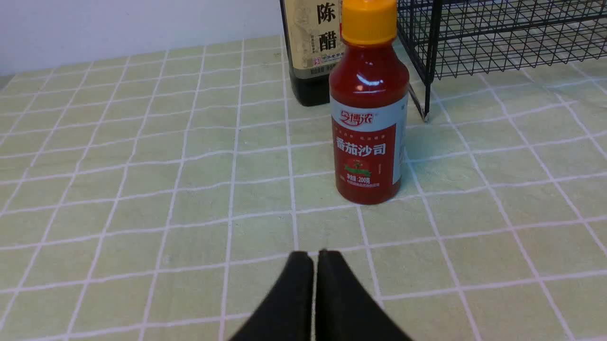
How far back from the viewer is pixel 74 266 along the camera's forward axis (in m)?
0.302

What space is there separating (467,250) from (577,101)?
0.684ft

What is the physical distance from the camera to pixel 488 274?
0.266 metres

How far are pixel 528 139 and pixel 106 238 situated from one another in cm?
34.1

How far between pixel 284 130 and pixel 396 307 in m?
0.200

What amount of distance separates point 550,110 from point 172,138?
0.343 m

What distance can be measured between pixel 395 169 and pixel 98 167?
26.1 centimetres

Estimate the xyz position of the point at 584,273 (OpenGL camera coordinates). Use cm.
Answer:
(16.9, -5.9, -26.1)

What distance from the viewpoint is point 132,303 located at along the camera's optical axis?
275mm

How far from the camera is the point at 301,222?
12.32 inches

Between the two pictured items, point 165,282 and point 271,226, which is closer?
point 165,282

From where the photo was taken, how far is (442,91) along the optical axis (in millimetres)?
417

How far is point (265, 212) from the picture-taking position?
0.323 m

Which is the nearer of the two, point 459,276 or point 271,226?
point 459,276

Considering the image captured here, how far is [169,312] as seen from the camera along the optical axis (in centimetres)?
26.8

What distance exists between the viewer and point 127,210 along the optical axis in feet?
1.113

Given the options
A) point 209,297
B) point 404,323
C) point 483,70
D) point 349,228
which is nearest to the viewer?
point 404,323

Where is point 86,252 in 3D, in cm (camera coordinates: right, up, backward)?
(-15.8, -5.5, -31.0)

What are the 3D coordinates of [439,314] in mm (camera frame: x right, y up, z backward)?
(77, -81, -250)

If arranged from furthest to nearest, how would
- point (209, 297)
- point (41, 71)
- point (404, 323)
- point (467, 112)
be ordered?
point (41, 71), point (467, 112), point (209, 297), point (404, 323)

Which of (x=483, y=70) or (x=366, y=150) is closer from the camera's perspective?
(x=366, y=150)

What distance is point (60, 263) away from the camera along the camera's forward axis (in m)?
0.306

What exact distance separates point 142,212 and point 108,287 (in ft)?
0.223
